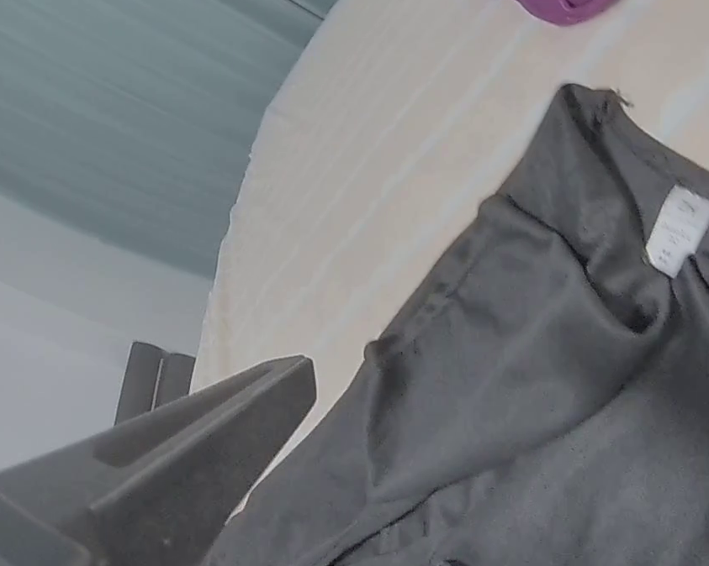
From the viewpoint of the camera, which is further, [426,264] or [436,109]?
[436,109]

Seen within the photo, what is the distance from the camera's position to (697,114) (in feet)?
0.42

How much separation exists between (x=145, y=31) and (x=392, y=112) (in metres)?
1.60

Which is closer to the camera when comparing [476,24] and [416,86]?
[476,24]

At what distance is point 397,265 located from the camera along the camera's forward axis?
315 millimetres

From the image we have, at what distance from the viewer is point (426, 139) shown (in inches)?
13.03

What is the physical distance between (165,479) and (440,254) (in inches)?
8.85

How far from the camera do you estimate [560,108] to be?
0.18 meters

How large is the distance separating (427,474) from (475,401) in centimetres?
4.7

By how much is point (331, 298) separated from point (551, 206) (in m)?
0.25

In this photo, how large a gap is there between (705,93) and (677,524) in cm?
16.0

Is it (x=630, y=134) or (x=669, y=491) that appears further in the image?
(x=630, y=134)

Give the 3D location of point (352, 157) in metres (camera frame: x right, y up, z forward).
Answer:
(-0.005, 0.134, 0.473)

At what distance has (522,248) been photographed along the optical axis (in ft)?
0.65

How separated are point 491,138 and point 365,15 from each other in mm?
606

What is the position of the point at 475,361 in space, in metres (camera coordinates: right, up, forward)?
(0.056, -0.039, 0.210)

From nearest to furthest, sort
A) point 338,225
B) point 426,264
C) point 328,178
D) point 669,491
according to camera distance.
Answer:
point 669,491, point 426,264, point 338,225, point 328,178

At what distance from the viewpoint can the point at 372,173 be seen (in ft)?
1.34

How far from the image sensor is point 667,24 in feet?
0.47

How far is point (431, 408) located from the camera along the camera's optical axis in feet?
0.76

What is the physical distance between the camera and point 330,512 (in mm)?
294

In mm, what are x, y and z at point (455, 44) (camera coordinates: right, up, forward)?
(81, 206, 336)

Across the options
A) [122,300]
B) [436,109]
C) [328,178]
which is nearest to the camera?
[436,109]
